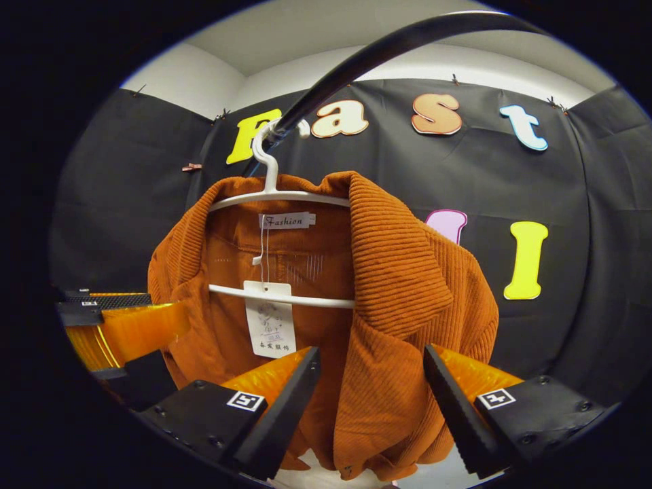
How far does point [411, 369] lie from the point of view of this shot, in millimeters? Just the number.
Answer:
101
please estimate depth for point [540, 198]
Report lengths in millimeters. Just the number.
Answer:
443
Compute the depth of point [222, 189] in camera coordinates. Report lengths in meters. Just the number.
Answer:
0.189
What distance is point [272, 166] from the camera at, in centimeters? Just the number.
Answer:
18.4
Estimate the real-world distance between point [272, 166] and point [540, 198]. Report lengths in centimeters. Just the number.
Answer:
81.5
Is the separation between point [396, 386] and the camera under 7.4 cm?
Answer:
No.
